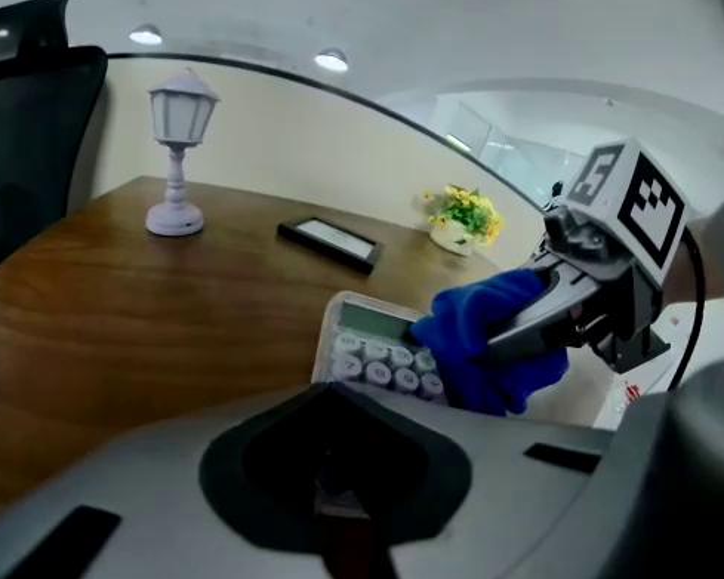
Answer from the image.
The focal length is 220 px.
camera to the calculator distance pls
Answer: 15.3 cm
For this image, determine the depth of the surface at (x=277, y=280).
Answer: 22.1 cm
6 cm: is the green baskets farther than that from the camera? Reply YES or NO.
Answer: I can't find the green baskets in this picture.
